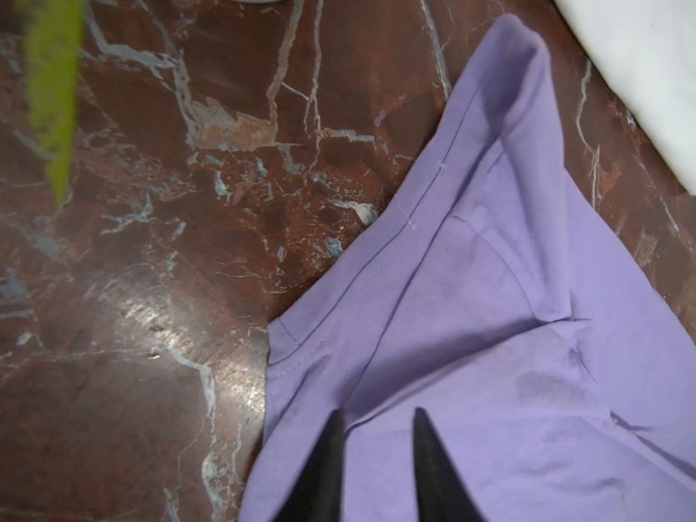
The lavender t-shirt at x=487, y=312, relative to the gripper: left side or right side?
Right

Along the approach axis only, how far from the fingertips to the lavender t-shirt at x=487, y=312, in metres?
About 0.083 metres

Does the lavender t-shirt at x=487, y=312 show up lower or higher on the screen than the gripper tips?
Higher

